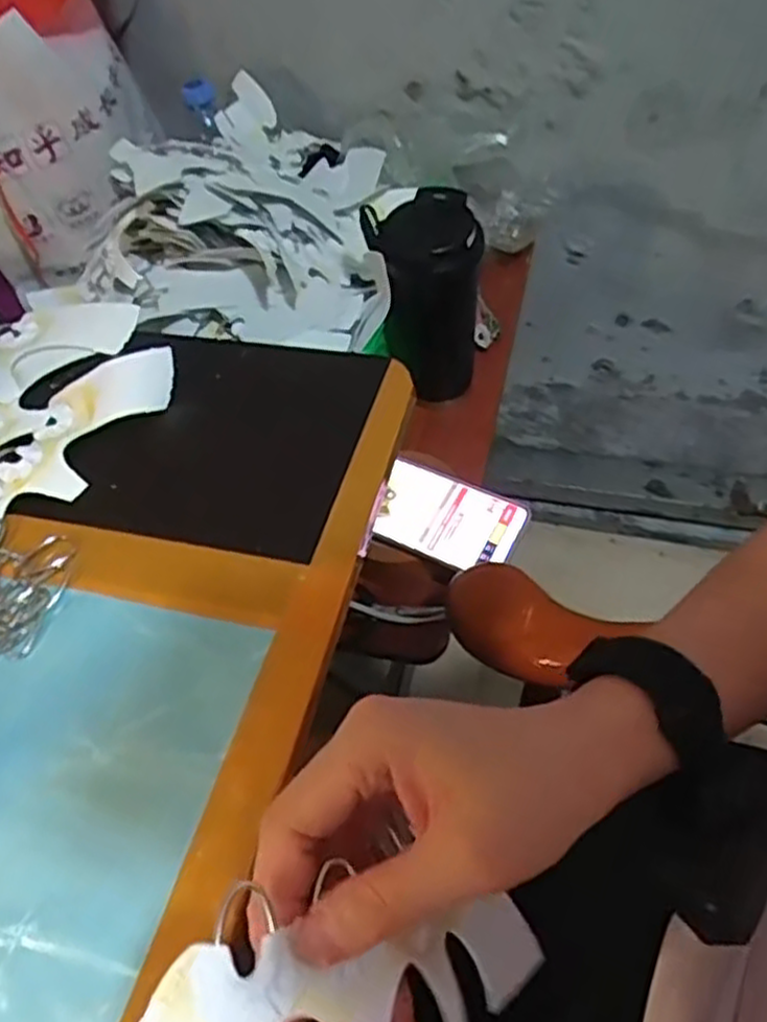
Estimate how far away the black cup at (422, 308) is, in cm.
73.0
